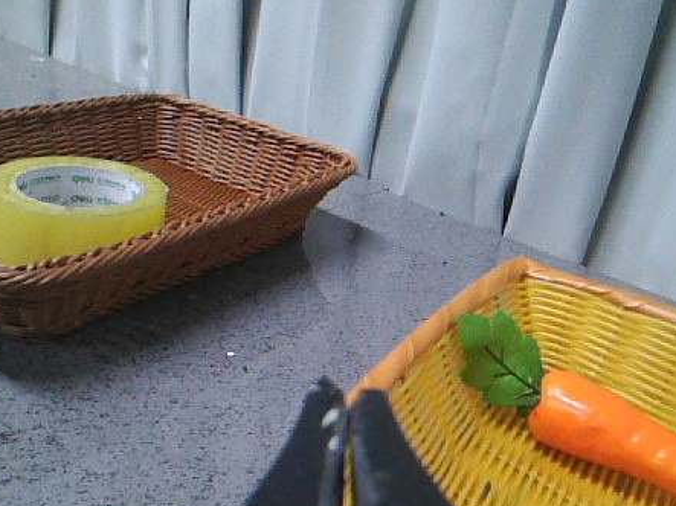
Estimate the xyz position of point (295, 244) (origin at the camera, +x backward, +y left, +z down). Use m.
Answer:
(-0.604, 0.035, -0.007)

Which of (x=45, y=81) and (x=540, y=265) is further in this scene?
(x=45, y=81)

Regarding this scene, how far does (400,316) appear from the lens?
1.726 ft

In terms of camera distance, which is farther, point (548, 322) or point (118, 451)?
point (548, 322)

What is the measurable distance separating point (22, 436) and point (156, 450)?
62mm

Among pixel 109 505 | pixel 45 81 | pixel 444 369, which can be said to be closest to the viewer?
pixel 109 505

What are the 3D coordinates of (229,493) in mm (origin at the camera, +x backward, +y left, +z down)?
(-344, 49, 109)

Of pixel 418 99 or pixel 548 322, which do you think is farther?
pixel 418 99

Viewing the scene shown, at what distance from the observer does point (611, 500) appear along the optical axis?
37.3cm

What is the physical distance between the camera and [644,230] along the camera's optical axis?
0.645m

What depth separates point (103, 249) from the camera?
399mm

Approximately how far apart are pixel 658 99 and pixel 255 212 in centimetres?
35.8

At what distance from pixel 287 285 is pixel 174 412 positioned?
0.540ft

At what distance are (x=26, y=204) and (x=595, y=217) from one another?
46.6 centimetres

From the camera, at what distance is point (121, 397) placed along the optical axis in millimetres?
394

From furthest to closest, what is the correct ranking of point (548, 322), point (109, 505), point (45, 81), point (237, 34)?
point (45, 81), point (237, 34), point (548, 322), point (109, 505)

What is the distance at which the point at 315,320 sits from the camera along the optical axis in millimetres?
498

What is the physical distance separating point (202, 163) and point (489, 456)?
404 mm

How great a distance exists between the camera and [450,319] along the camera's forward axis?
1.294 feet

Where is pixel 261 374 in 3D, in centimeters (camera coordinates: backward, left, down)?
(-43.3, 4.4, 7.0)

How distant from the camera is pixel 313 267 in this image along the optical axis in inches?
22.49

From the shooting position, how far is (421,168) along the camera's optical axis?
0.727 meters

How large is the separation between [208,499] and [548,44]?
477 millimetres
